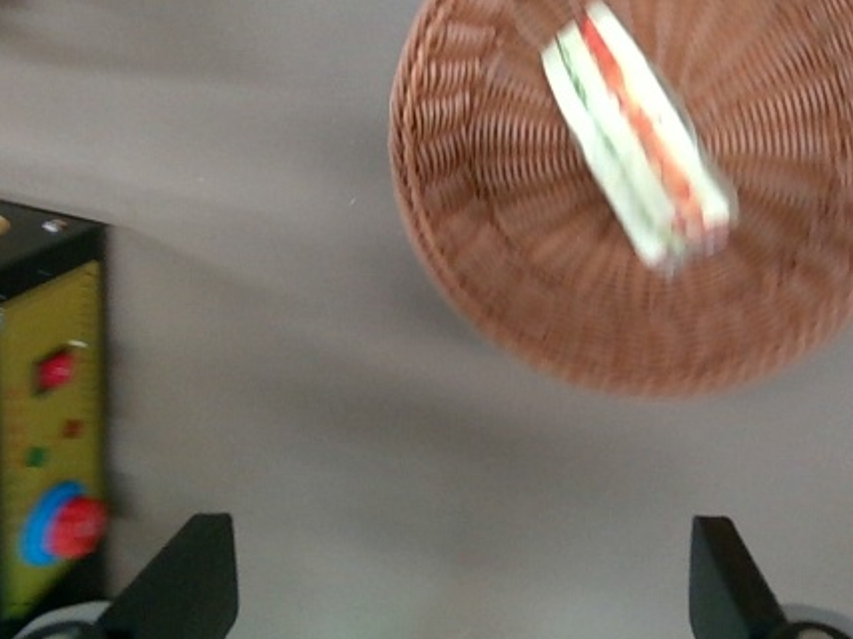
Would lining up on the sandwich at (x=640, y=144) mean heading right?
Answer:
yes
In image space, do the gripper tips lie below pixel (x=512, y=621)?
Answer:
no
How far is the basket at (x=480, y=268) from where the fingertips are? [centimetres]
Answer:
around 31.6 cm
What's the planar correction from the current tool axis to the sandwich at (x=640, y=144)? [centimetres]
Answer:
right by 6.8 cm, up by 8.0 cm
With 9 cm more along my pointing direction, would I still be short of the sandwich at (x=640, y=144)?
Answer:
yes
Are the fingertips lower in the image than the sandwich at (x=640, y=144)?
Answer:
yes
